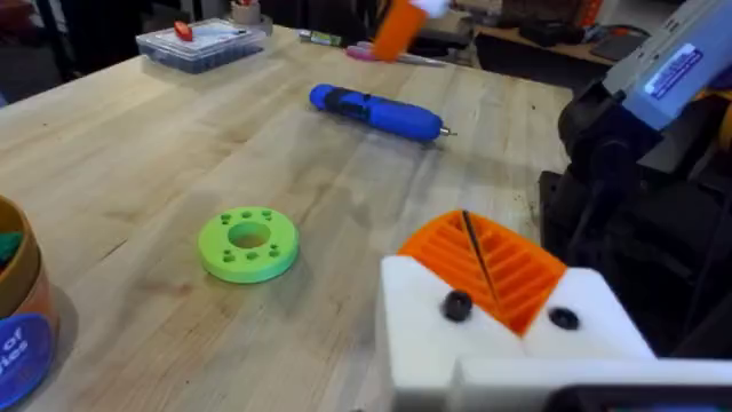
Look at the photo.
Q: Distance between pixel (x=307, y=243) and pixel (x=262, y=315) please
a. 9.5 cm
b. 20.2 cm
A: a.
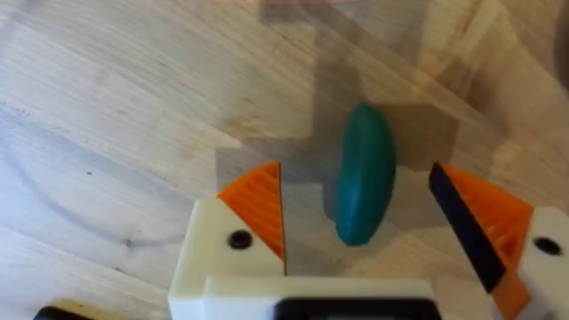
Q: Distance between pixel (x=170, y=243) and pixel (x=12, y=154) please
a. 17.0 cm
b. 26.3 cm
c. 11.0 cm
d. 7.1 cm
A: c.
